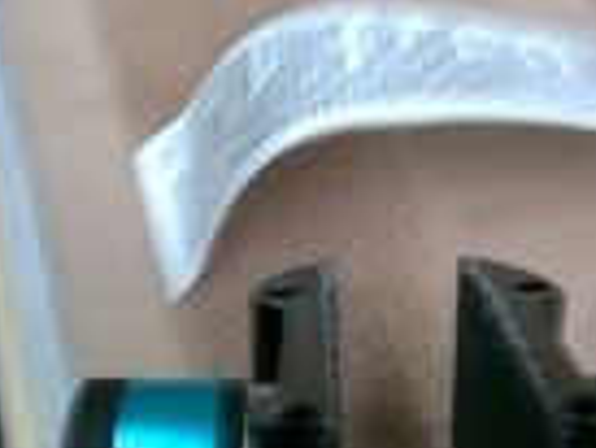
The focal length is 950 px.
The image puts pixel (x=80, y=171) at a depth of 17.2 centimetres.
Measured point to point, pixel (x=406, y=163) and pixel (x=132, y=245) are 5.0 centimetres apart.
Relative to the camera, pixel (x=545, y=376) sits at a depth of 8.4 centimetres.
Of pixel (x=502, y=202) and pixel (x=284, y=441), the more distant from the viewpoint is pixel (x=502, y=202).
